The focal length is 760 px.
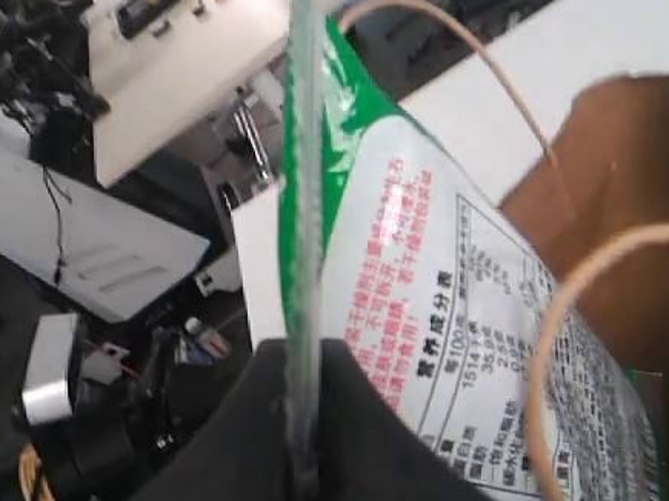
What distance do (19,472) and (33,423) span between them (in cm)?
7.2

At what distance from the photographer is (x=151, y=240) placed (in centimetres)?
236.4

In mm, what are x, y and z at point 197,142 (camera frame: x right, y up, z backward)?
(-619, 491, -3383)

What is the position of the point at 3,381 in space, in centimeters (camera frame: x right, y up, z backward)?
(-133.0, -52.9, -301.7)

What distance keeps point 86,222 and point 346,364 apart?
226.3cm

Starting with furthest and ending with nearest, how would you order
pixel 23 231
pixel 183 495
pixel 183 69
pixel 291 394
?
pixel 23 231
pixel 183 69
pixel 291 394
pixel 183 495

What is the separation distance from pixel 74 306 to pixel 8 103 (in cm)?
79.7

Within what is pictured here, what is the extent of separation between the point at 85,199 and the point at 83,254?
20.9 centimetres

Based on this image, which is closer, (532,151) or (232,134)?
(532,151)

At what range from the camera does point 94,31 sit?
218.7 centimetres

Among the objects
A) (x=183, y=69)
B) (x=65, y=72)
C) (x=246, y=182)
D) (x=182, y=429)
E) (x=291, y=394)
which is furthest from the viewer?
(x=246, y=182)

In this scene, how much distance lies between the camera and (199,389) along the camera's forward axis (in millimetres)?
450

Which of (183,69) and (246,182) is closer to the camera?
(183,69)

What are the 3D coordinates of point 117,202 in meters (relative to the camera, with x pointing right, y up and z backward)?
(-0.648, 0.145, -2.232)

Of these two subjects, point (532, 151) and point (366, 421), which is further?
point (532, 151)

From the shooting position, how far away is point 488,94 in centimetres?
88.1

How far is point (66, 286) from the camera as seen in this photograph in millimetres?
2368

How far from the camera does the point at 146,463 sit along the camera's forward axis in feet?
1.411

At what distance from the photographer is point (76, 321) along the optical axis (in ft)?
1.490

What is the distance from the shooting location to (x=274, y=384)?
0.098 m

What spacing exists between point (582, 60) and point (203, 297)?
2001 millimetres

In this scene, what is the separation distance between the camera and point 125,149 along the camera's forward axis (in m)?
1.501

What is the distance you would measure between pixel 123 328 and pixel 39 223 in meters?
0.550
